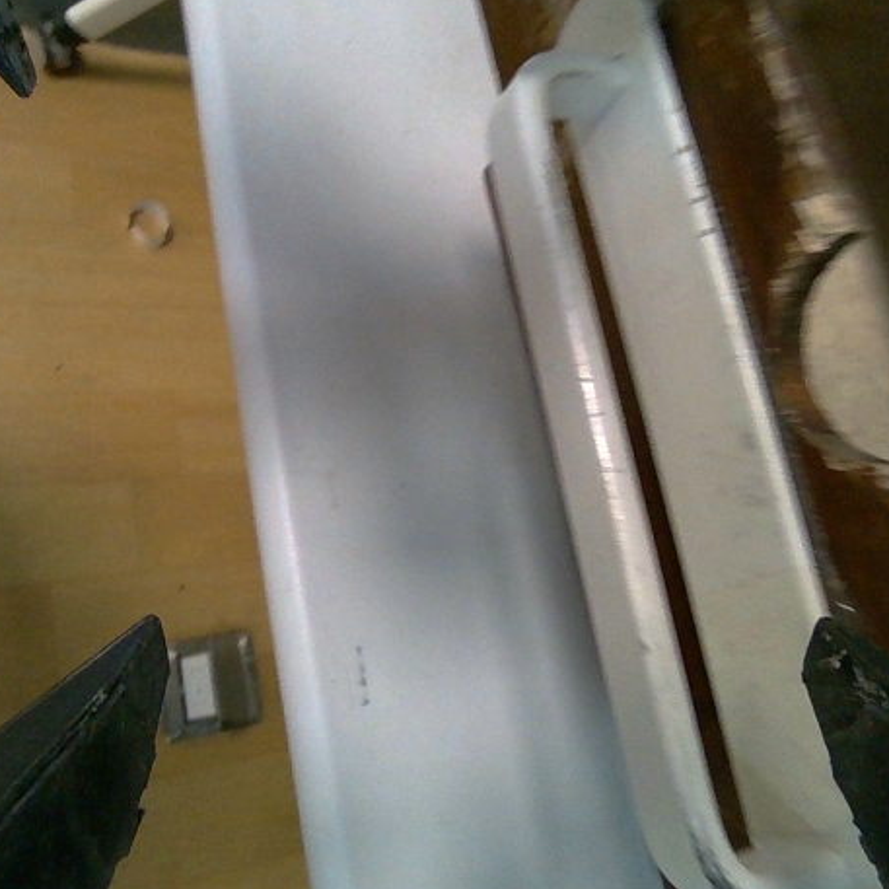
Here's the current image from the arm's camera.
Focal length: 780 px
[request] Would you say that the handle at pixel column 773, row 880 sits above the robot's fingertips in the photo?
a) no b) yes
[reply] a
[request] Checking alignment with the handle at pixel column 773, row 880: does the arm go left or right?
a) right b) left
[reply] a
